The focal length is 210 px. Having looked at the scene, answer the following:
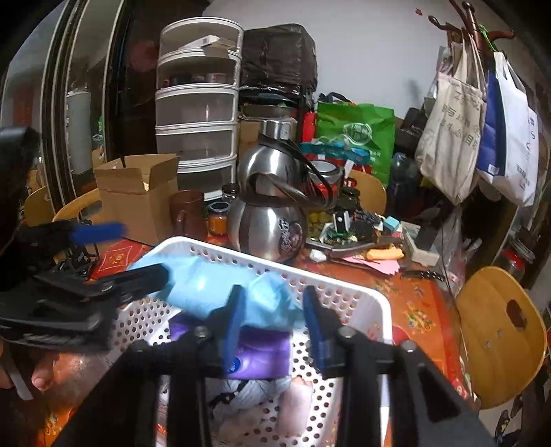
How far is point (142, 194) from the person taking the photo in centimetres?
37.9

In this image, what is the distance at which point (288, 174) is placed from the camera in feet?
1.077

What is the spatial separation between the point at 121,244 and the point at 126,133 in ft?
2.227

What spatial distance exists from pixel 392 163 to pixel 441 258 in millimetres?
575

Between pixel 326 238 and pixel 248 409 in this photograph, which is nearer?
pixel 248 409

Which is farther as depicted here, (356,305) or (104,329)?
(356,305)

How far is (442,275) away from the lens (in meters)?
0.415

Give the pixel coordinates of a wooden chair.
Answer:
[499,330]

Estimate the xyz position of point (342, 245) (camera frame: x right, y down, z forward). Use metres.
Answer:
(0.157, 0.021, 0.457)

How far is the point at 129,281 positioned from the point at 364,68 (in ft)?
4.555

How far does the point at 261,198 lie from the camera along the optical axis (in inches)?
13.77

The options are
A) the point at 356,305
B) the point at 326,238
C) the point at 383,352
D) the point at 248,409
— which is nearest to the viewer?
the point at 383,352

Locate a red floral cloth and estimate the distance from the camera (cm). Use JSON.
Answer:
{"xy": [413, 303], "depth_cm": 35.8}

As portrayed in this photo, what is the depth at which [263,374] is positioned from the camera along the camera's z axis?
0.574 ft

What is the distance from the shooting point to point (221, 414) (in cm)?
15.5

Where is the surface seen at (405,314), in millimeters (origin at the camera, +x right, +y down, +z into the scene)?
(258, 153, 333)

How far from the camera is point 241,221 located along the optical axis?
365 millimetres

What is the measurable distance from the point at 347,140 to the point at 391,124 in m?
0.238

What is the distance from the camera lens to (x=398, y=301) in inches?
14.32
